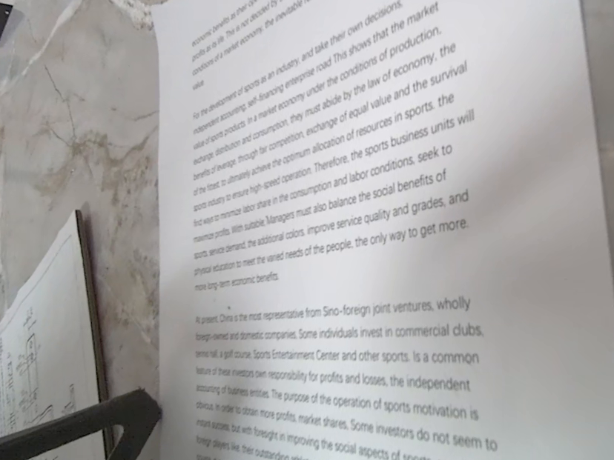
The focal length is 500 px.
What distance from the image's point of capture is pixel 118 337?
29.1 cm

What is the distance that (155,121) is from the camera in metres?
0.27

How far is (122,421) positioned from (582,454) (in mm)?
201

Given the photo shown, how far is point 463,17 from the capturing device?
127mm

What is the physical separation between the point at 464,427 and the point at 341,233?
0.07 m

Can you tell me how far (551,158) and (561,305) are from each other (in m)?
0.03

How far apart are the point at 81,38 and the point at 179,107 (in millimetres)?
152

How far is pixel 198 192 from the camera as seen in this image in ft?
0.77

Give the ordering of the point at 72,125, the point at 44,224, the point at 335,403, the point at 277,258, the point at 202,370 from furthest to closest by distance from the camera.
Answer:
the point at 44,224, the point at 72,125, the point at 202,370, the point at 277,258, the point at 335,403

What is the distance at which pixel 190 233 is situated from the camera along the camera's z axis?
9.32 inches

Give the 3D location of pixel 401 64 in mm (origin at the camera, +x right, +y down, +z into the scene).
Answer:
(28, -45, 143)

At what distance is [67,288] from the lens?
345mm

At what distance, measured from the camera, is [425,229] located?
133 millimetres

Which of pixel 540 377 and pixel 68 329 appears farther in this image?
pixel 68 329

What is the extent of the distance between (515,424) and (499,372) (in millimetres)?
11

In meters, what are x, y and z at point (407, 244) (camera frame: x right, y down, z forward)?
(0.029, 0.004, 0.138)

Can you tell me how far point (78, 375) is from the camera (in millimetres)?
322

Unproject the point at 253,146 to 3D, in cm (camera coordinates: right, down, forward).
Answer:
(-1.8, -3.0, 20.2)

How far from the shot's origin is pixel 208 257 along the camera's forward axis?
0.22 metres

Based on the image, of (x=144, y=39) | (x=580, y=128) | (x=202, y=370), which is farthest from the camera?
(x=144, y=39)

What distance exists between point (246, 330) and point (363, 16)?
0.11 meters

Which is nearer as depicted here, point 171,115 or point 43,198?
point 171,115
